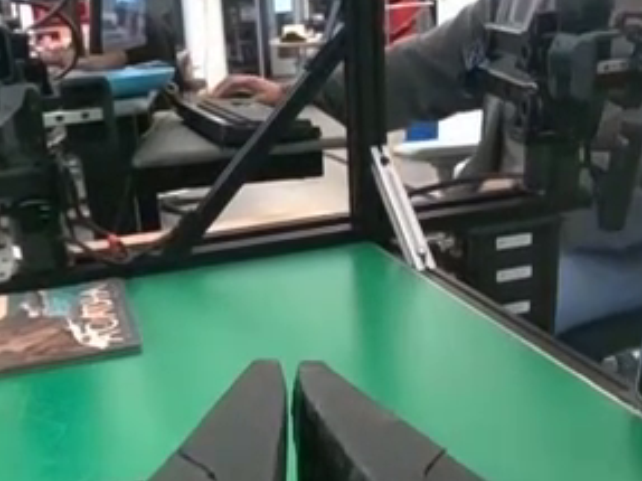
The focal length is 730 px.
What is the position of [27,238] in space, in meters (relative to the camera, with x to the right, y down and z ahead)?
(-0.304, -0.003, 0.720)

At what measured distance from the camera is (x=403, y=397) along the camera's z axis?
19.81 inches

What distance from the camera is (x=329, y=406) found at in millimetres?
88

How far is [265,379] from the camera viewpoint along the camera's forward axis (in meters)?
0.096

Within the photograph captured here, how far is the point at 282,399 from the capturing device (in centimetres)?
9.0

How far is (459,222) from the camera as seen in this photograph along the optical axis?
0.956 metres

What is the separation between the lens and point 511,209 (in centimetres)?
97.9

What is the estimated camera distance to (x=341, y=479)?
76 mm

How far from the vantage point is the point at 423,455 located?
0.075m

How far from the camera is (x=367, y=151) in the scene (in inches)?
31.58

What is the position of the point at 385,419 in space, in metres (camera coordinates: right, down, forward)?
(0.007, 0.021, 0.085)
